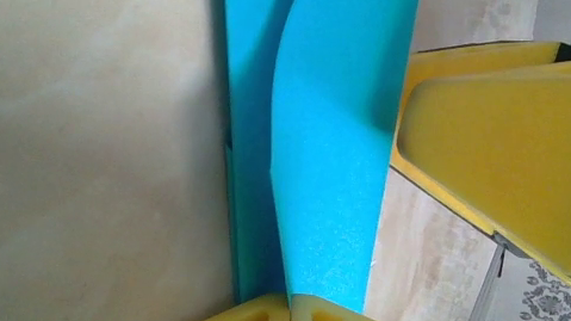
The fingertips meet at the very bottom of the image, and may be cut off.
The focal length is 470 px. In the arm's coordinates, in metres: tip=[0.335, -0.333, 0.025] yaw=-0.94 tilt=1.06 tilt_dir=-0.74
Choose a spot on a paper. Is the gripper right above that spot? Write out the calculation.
Paper: pixel (324, 131)
Spot straight below the gripper: (253, 304)
Error right in the picture ≈ 0.010 m
Error up in the picture ≈ 0.036 m
Picture right, in the arm's axes = (cos(yaw), sin(yaw)) = (cos(-0.94), sin(-0.94)) = (0.590, -0.808)
Picture up, in the arm's axes = (-sin(yaw), cos(yaw)) = (0.808, 0.590)
Move = error right * picture right + error up * picture up = 0.010 * (0.590, -0.808) + 0.036 * (0.808, 0.590) = (0.035, 0.013) m
New position = tip + move = (0.335, -0.333) + (0.035, 0.013) = (0.370, -0.320) m
Length of the move = sqrt(0.035^2 + 0.013^2) = 0.037 m
Lined up (within 0.02 m)? 0.037 >= 0.02, so no
